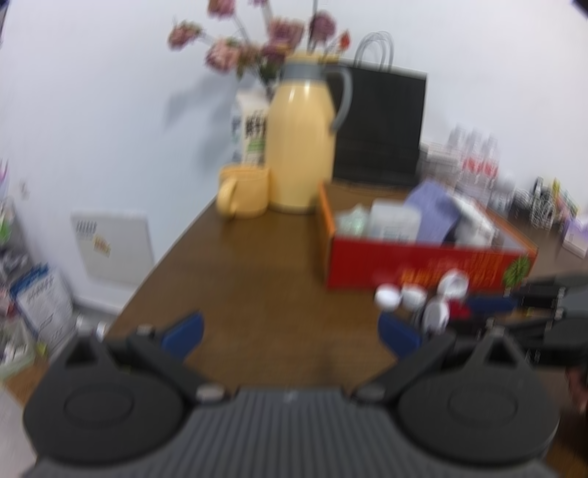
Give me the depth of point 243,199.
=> Approx. 49.2 centimetres
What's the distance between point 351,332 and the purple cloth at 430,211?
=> Approx. 24.4 centimetres
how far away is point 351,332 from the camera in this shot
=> Approx. 26.1 centimetres
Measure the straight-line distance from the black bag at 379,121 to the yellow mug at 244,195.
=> Approx. 36.7 centimetres
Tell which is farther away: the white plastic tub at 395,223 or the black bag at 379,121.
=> The black bag
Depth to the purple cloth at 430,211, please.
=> Approx. 38.7 centimetres
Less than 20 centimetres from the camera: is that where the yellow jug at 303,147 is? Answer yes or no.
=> No
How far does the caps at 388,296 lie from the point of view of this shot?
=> Approx. 29.7 centimetres
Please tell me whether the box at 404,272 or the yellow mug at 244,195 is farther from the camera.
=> The yellow mug
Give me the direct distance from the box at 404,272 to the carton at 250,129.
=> Approx. 43.5 centimetres
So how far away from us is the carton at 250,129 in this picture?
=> Approx. 54.9 centimetres
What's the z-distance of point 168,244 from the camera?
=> Approx. 91.3 centimetres
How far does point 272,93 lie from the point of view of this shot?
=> Approx. 55.9 centimetres
